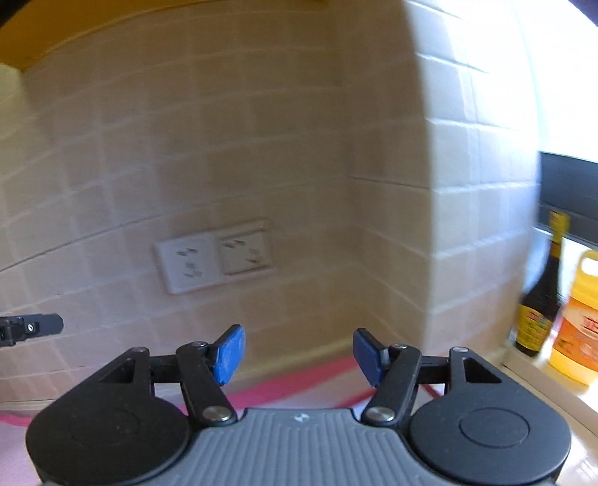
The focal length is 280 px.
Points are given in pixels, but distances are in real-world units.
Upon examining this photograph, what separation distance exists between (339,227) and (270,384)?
0.983 ft

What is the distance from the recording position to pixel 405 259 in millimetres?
337

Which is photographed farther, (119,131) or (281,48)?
(281,48)

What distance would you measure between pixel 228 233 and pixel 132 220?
14.7 centimetres

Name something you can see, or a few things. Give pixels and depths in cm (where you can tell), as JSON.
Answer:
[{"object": "dark sauce bottle", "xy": [538, 310], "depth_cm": 34.4}, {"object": "yellow oil jug", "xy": [577, 328]}, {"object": "white double wall socket", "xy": [213, 257], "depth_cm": 39.9}, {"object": "pink mat", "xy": [299, 389], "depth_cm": 44.4}]

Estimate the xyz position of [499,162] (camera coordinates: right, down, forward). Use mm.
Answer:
(260, -137, 281)

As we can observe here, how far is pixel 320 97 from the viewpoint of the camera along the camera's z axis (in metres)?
0.375

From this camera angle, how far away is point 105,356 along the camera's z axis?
38.3 centimetres

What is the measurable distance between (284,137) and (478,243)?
0.308 m

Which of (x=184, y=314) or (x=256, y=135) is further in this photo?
(x=184, y=314)

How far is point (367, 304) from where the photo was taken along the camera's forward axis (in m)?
0.466

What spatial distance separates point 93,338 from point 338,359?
1.474ft

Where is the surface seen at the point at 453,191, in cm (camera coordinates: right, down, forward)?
(16.7, -8.3, 26.8)

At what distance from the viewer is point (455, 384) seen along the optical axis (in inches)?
2.47

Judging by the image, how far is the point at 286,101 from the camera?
363 millimetres

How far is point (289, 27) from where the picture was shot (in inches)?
12.71

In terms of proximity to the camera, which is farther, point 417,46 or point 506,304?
point 506,304

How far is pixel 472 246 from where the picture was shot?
30.4 centimetres
